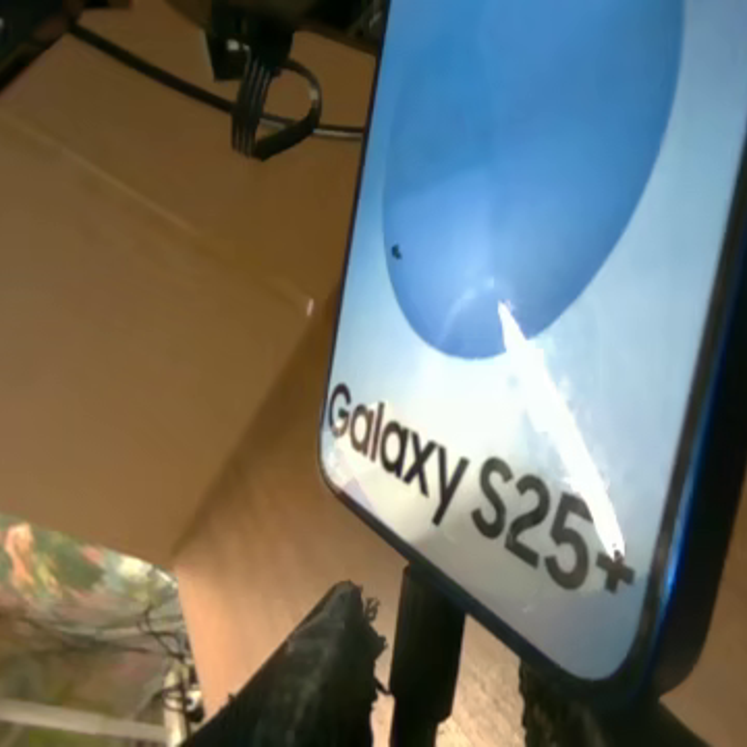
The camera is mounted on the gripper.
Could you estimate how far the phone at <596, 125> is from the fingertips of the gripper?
My estimate: 67 mm.
